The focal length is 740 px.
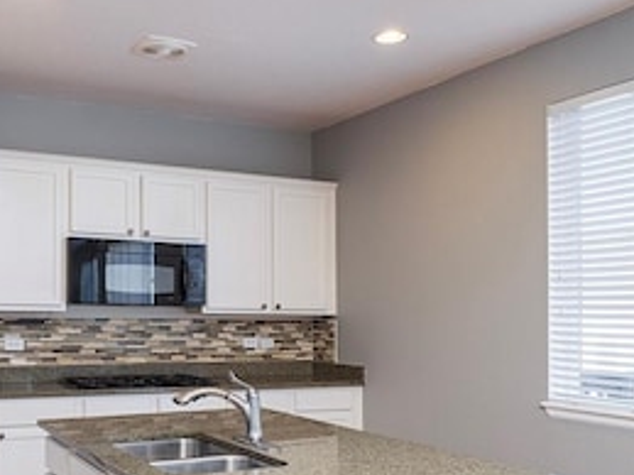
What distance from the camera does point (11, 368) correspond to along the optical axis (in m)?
4.16

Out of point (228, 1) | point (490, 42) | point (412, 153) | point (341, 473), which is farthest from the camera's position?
point (412, 153)

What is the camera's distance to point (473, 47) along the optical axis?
396 cm

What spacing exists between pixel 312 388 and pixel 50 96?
7.91ft

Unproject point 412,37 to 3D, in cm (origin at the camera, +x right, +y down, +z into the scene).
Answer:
(42, -91, 380)

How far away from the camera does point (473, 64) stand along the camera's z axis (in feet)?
13.9

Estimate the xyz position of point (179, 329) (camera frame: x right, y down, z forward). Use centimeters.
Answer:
(-92, 61, 486)

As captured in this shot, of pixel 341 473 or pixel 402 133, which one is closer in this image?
pixel 341 473

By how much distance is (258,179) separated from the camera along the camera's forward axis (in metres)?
4.96

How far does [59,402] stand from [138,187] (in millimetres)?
1395

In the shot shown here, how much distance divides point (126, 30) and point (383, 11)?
3.77 ft

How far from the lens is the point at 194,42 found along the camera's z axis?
12.2 feet

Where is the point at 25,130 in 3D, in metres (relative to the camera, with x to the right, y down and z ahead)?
(-1.77, -0.65, 4.41)

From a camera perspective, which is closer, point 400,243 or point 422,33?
point 422,33

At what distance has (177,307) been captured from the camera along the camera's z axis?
4.56 metres

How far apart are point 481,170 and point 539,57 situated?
59 centimetres

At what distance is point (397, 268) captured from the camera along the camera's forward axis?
4679 millimetres

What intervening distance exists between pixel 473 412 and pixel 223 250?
1.81 meters

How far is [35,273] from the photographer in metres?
4.06

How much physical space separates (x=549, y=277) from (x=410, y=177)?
117 cm

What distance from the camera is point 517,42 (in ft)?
12.8

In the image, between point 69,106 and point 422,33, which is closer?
point 422,33

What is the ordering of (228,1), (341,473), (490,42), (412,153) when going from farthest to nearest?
(412,153)
(490,42)
(228,1)
(341,473)
